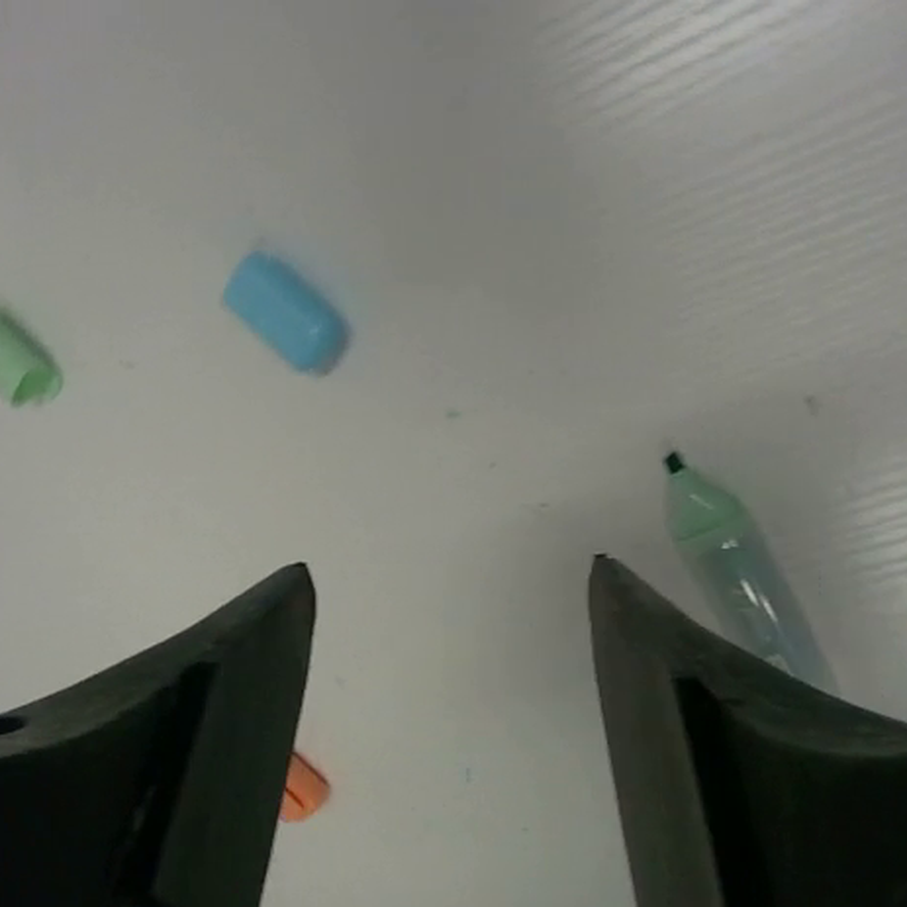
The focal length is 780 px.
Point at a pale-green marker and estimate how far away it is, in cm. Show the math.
Pixel: (716, 533)
Opposite edges: (707, 597), (772, 560)
Apparent span = √((772 − 707)² + (597 − 560)²) = 75 px
Real span ≈ 2.4 cm
Depth = focal length × real span ÷ apparent span = 780 × 2.4 ÷ 75 = 25.0 cm
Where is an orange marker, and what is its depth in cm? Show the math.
Pixel: (306, 792)
Opposite edges: (301, 820), (311, 766)
Apparent span = √((311 − 301)² + (820 − 766)²) = 55 px
Real span ≈ 2.5 cm
Depth = focal length × real span ÷ apparent span = 780 × 2.5 ÷ 55 = 35.5 cm
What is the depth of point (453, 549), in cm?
28.7
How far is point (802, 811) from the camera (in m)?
0.053
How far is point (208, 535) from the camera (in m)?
0.324
